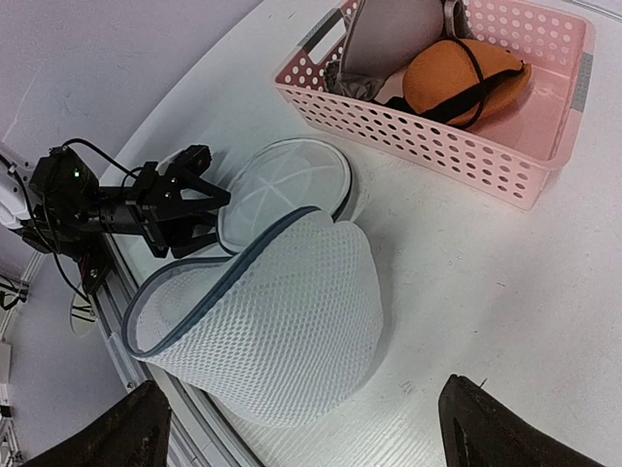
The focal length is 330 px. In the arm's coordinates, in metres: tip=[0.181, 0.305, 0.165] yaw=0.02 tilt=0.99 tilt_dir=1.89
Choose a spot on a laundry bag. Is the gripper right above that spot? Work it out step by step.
Laundry bag: at (273, 330)
Going straight down, the gripper lands at: (398, 390)
Error right in the picture: about -0.051 m
Error up in the picture: about 0.039 m
Picture right, in the arm's axes = (cos(yaw), sin(yaw)) = (cos(0.02), sin(0.02)) = (1.000, 0.020)
Picture up, in the arm's axes = (-sin(yaw), cos(yaw)) = (-0.020, 1.000)
Move = error right * picture right + error up * picture up = -0.051 * (1.000, 0.020) + 0.039 * (-0.020, 1.000) = (-0.052, 0.038) m
Target = tip + move = (0.181, 0.305) + (-0.052, 0.038) = (0.129, 0.343) m
Distance to move = sqrt((-0.052)^2 + 0.038^2) = 0.064 m
Lined up (within 0.02 m)? 0.064 >= 0.02, so no
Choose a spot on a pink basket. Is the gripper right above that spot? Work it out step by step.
Pink basket: at (506, 156)
Going straight down, the gripper lands at: (398, 390)
Error right in the picture: about 0.110 m
Error up in the picture: about 0.141 m
Picture right, in the arm's axes = (cos(yaw), sin(yaw)) = (cos(0.02), sin(0.02)) = (1.000, 0.020)
Picture up, in the arm's axes = (-sin(yaw), cos(yaw)) = (-0.020, 1.000)
Move = error right * picture right + error up * picture up = 0.110 * (1.000, 0.020) + 0.141 * (-0.020, 1.000) = (0.107, 0.143) m
Target = tip + move = (0.181, 0.305) + (0.107, 0.143) = (0.288, 0.448) m
Distance to move = sqrt(0.107^2 + 0.143^2) = 0.179 m
Lined up (within 0.02 m)? 0.179 >= 0.02, so no
